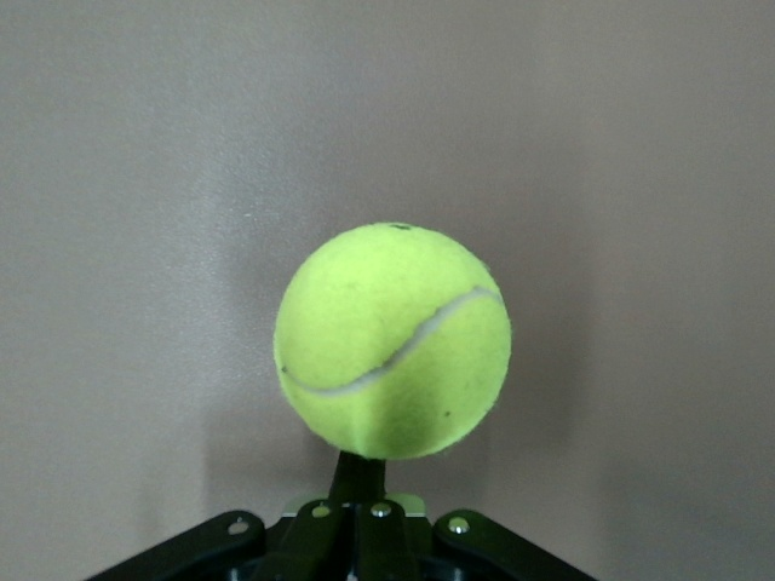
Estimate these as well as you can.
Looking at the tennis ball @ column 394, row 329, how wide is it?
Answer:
60 mm
